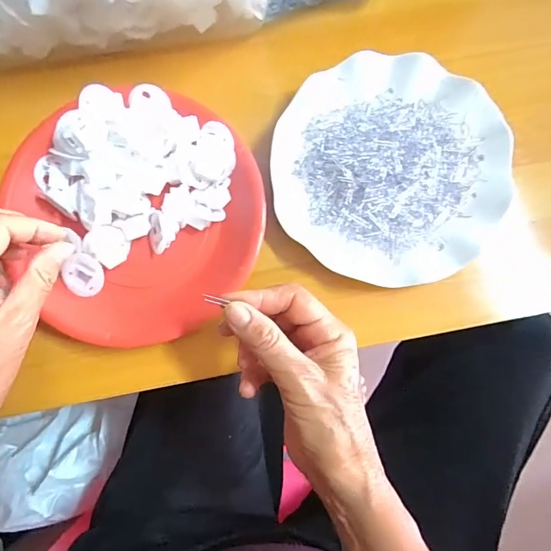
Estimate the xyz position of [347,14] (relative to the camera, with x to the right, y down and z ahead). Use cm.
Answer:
(6.4, -23.4, 37.4)

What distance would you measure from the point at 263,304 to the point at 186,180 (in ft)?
0.425

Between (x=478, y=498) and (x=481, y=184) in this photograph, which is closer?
(x=481, y=184)

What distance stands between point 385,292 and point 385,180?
0.280 feet

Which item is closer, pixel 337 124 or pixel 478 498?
pixel 337 124

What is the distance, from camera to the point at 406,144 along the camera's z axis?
0.322 meters

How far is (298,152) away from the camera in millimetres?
330

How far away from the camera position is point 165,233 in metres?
0.313

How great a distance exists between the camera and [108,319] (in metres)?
0.306

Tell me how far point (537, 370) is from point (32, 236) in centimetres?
46.7

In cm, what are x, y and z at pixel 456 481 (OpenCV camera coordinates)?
(19.0, 21.5, 43.6)

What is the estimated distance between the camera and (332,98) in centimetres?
33.7

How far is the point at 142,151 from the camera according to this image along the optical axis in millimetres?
317

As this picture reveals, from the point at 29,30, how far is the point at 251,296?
0.266m

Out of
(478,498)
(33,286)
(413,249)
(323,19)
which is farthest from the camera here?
(478,498)

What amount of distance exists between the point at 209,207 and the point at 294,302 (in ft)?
0.391

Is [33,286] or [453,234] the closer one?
[33,286]

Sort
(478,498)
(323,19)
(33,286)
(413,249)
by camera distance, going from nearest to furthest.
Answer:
(33,286), (413,249), (323,19), (478,498)

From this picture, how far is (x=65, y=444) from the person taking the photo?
1.716ft

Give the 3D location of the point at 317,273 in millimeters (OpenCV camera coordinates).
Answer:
(33, -1, 329)

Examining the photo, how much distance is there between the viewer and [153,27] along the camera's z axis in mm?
330

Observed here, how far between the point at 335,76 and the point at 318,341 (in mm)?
218
